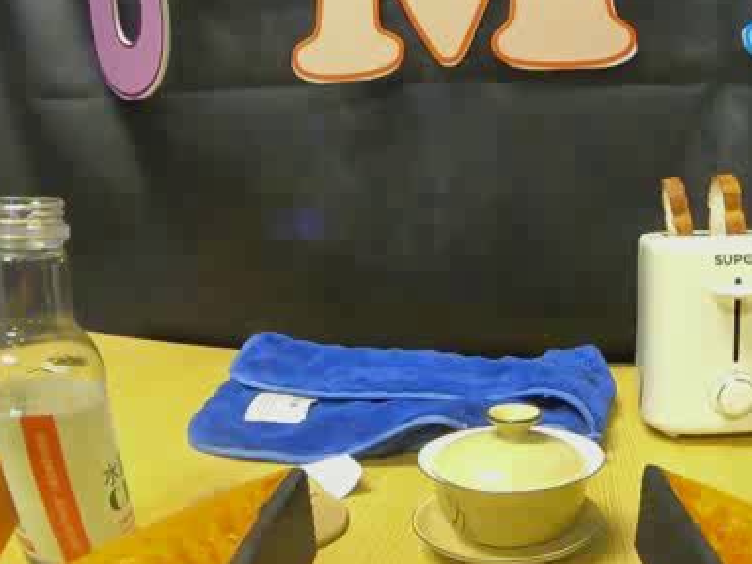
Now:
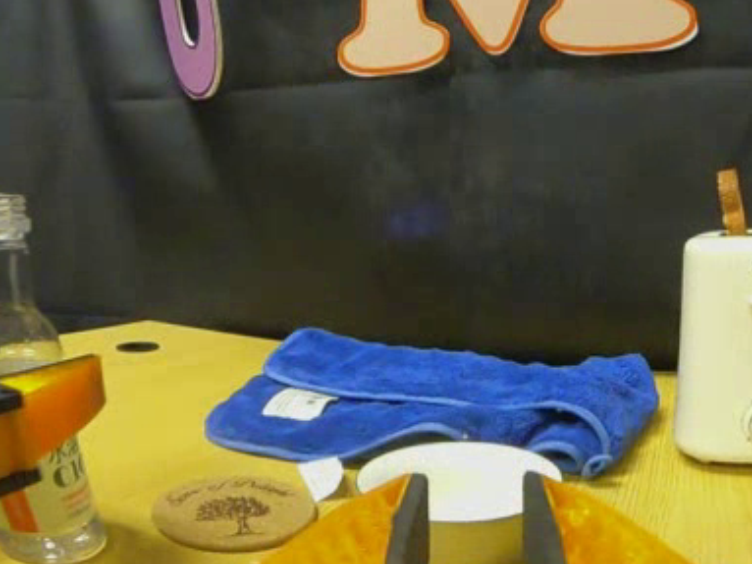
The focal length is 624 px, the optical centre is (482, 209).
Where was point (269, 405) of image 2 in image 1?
[251, 410]
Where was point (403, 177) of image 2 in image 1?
[348, 182]
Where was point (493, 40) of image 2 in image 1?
[447, 51]
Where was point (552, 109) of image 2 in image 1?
[498, 119]
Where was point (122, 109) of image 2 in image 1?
[46, 108]
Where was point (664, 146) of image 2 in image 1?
[601, 156]
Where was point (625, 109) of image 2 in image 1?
[567, 120]
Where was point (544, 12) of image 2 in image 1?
[496, 27]
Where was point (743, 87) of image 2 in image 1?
[675, 103]
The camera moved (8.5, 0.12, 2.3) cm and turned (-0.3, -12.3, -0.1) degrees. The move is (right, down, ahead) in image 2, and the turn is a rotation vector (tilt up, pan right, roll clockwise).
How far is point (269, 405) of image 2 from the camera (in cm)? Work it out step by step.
Same point in image 1: (251, 410)
Lens distortion: too large to triangulate
Depth by eye ≈ 45.3 cm
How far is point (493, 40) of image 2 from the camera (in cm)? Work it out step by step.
Same point in image 1: (447, 51)
Lens distortion: too large to triangulate
Depth by eye ≈ 60.7 cm
